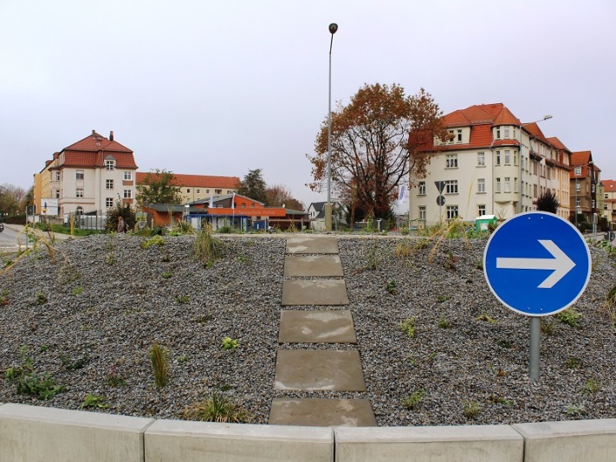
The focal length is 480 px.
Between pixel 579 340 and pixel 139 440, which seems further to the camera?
pixel 579 340

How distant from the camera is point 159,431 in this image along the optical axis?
9.29 feet

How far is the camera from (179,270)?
6.12 meters

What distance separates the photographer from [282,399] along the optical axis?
12.3 ft

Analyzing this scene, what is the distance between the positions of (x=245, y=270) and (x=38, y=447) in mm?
3468

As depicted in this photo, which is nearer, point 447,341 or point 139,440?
point 139,440

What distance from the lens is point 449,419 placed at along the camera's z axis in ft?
11.1

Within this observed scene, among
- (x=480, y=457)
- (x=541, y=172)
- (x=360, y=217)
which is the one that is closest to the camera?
(x=480, y=457)

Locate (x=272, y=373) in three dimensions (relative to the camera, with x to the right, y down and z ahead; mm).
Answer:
(-302, 1210, 4092)

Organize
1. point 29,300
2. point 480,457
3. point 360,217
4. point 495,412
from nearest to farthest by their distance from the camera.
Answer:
point 480,457
point 495,412
point 29,300
point 360,217

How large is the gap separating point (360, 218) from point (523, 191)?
20.4 m

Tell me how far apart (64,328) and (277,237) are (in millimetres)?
3587

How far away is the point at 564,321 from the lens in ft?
16.2

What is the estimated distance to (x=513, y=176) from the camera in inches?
2093

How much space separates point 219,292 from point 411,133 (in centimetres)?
4291

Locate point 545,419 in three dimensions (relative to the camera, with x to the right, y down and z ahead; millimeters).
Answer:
(1663, 1323, 3352)

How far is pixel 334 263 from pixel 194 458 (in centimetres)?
400

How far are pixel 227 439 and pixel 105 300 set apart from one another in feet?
10.6

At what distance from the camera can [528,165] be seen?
192 ft

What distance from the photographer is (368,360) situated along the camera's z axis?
14.1ft

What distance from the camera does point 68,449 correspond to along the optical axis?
9.60 feet

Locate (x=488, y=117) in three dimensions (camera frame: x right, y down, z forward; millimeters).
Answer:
(21103, -13282, 56078)
